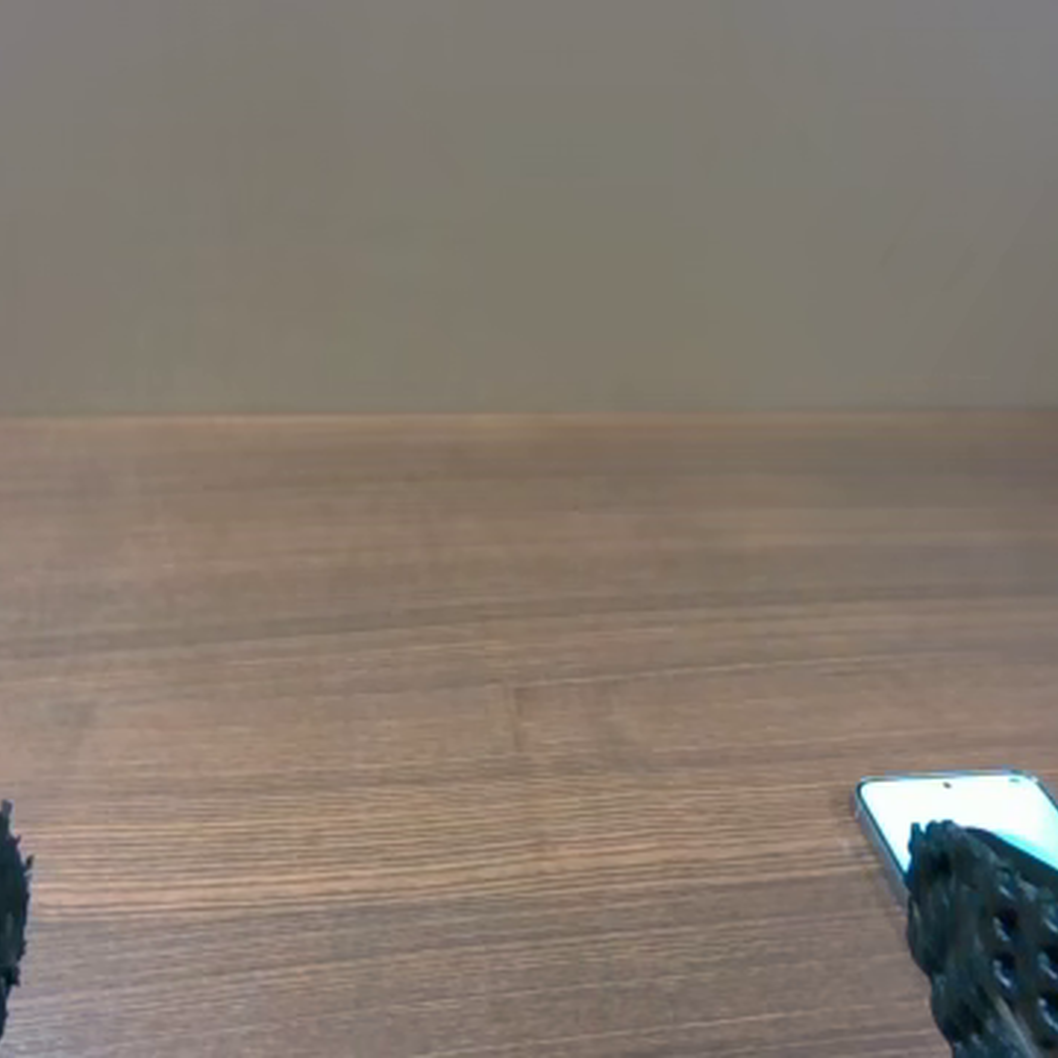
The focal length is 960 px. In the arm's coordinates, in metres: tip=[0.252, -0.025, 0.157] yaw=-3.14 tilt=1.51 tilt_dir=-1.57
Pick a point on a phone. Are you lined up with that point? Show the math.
Phone: pixel (997, 803)
Where the gripper would land if it went straight down: below the image
Error right in the image: about 0.185 m
Error up in the image: about 0.176 m
Image right, in the arm's axes = (cos(yaw), sin(yaw)) = (cos(-3.14), sin(-3.14)) = (-1.000, -0.002)
Image up, in the arm's axes = (-sin(yaw), cos(yaw)) = (0.002, -1.000)
Move = error right * image right + error up * image up = 0.185 * (-1.000, -0.002) + 0.176 * (0.002, -1.000) = (-0.185, -0.176) m
Target = tip + move = (0.252, -0.025) + (-0.185, -0.176) = (0.067, -0.201) m
Distance to move = sqrt((-0.185)^2 + (-0.176)^2) = 0.255 m
Lined up (within 0.02 m)? 0.255 >= 0.02, so no
